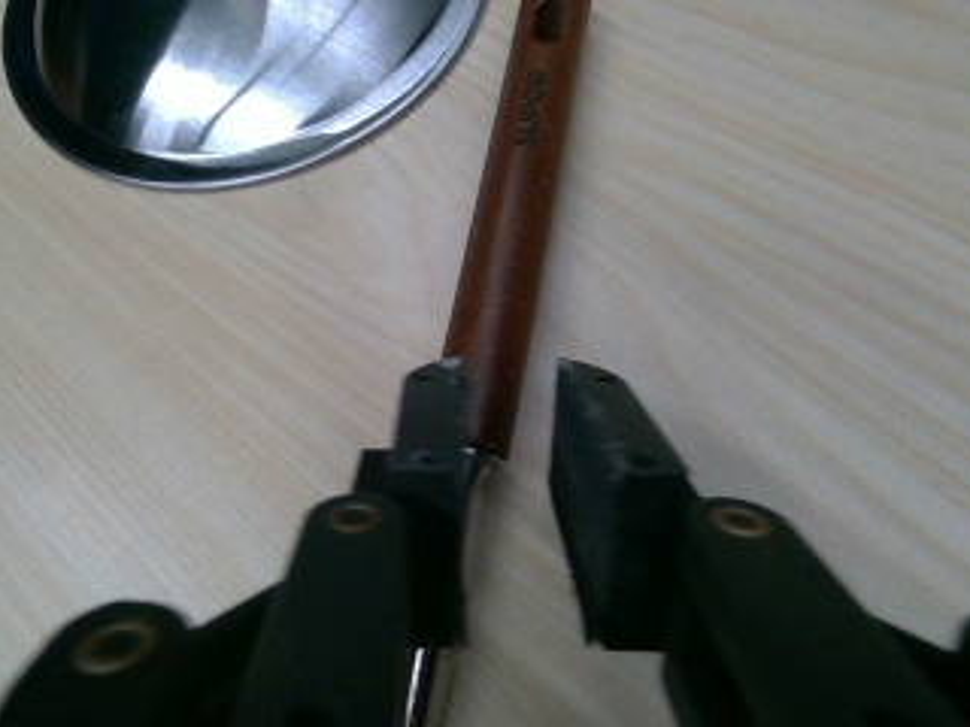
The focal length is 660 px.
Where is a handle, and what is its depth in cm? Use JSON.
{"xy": [513, 228], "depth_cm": 13.0}
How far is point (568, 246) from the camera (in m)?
0.155
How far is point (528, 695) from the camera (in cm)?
12.4
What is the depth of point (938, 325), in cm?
13.7
